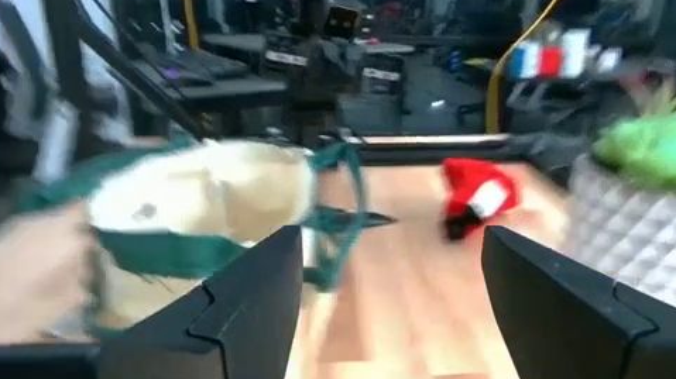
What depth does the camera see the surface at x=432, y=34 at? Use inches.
About 155.4 in
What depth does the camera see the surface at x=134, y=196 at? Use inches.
About 12.1 in
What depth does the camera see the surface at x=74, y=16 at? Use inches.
About 26.0 in
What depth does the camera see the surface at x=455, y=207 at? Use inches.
About 20.3 in
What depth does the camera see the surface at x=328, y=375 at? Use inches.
About 13.2 in
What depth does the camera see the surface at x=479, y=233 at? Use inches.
About 21.2 in
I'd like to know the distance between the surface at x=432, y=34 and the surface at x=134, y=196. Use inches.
About 157.9 in
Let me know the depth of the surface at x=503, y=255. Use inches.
About 3.7 in
